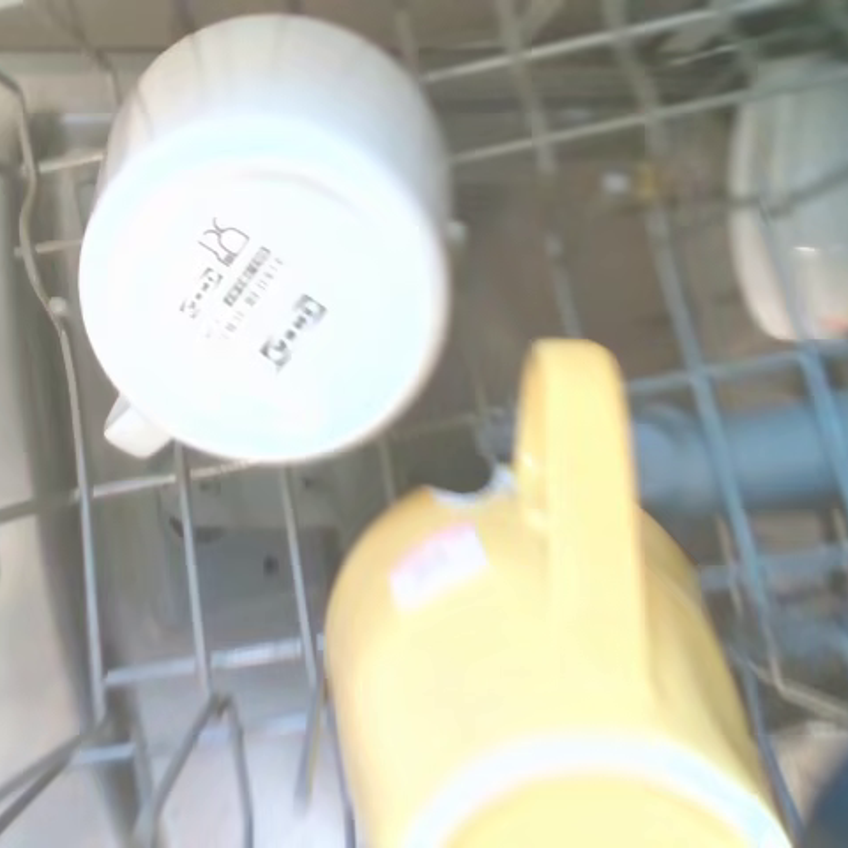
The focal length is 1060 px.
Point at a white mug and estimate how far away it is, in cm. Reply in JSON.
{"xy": [264, 230], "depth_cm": 23.6}
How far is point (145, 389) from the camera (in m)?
0.25
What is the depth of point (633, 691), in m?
0.20
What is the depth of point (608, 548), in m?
0.22
